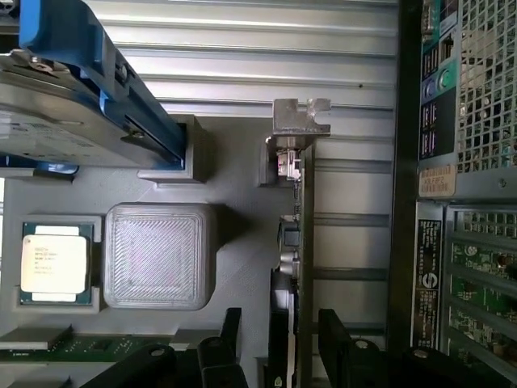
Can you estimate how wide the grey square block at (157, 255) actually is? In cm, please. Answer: 3 centimetres
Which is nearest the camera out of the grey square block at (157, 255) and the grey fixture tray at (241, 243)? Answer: the grey square block
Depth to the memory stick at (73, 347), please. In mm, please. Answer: 201 millimetres
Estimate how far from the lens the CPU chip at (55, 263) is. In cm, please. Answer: 20 centimetres
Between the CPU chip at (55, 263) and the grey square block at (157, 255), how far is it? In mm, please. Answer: 162 millimetres
